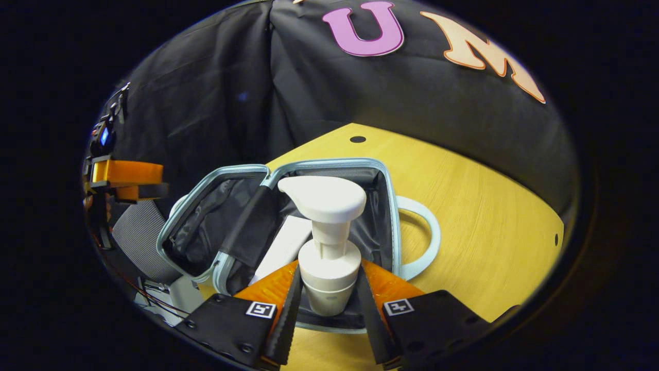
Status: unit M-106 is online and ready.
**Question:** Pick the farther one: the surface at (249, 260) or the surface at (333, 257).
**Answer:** the surface at (249, 260)

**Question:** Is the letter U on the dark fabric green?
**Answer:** No, it's purple.

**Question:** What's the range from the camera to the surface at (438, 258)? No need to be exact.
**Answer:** 21 centimeters

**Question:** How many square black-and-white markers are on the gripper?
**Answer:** There are two square markers on the gripper.

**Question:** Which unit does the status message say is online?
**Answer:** M-106

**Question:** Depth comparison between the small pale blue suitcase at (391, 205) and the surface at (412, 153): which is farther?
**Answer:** the surface at (412, 153)

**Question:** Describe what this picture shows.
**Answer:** A gripper holds a white pump bottle over an open pale blue case with a dark lining, on a yellowish wooden table with dark fabric behind it.

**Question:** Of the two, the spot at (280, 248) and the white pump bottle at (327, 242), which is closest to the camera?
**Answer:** the white pump bottle

